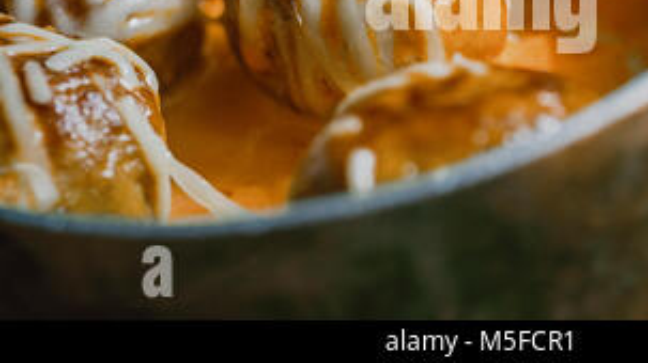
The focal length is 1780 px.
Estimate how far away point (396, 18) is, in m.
0.263
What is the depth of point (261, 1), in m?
0.268
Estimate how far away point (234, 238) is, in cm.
21.0
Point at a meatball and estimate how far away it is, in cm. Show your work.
Location: (433, 122)
Opposite edges: (296, 176), (587, 90)
Apparent span = √((587 − 296)² + (176 − 90)²) = 303 px
Real span ≈ 3.9 cm
Distance = focal length × real span / apparent span = 1780 × 3.9 / 303 = 22.9 cm
